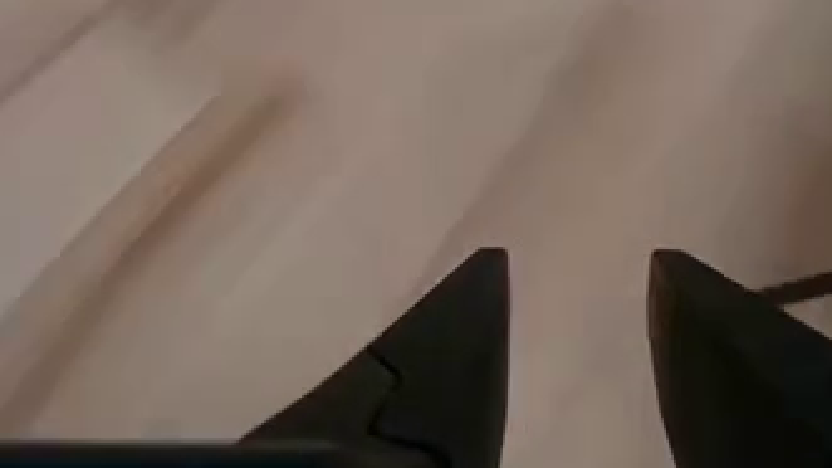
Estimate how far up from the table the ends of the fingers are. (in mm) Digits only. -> 174
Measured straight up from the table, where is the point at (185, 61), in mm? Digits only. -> 0
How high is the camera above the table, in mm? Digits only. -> 270
